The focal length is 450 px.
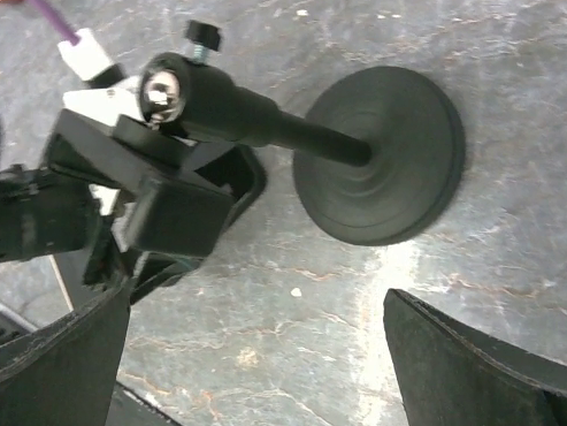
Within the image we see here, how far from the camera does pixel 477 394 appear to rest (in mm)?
86

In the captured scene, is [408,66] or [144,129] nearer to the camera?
[144,129]

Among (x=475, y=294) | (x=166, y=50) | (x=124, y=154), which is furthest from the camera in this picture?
(x=166, y=50)

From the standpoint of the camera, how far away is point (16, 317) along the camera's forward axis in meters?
0.587

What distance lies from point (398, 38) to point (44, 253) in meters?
0.262

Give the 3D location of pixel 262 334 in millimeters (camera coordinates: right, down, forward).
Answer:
(-16, 93, 341)

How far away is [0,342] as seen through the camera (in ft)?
1.768

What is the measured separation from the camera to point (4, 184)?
258 millimetres

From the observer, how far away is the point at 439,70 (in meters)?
0.275

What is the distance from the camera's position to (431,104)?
0.860 ft

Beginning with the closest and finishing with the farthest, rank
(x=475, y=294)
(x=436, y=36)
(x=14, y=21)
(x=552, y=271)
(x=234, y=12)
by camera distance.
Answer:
(x=552, y=271) < (x=475, y=294) < (x=436, y=36) < (x=234, y=12) < (x=14, y=21)

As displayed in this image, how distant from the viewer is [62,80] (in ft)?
1.764

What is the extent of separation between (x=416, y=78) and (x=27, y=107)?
534mm

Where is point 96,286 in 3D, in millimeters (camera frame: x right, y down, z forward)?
(-136, 53, 316)

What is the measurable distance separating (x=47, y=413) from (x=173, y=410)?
342 mm

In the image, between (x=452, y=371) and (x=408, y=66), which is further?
(x=408, y=66)

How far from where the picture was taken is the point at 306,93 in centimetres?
33.0

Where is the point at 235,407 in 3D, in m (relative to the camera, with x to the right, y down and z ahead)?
(-0.039, 0.157, 0.354)

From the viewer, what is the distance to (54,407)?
92mm

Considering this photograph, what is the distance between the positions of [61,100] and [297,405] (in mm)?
450

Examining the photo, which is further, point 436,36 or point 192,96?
point 436,36

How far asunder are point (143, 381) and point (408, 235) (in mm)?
300

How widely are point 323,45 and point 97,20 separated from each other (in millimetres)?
308
